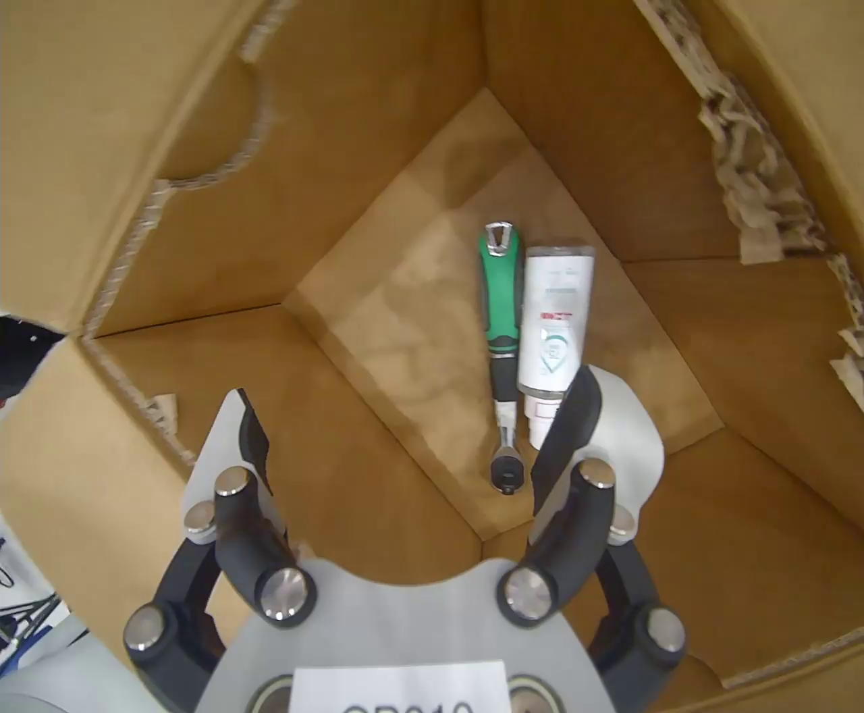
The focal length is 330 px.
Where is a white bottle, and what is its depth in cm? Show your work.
Pixel: (555, 324)
Endpoints: (519, 343), (583, 349)
Span in pixels = √((583 − 519)² + (349 − 343)²) = 64 px
Actual span ≈ 4.0 cm
Distance from the camera = focal length × actual span / span in pixels = 330 × 4.0 / 64 = 20.6 cm
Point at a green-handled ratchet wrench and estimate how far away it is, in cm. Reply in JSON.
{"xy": [501, 318], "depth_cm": 22.2}
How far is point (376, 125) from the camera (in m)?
0.160
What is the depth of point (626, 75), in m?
0.092
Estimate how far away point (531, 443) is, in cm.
24.3
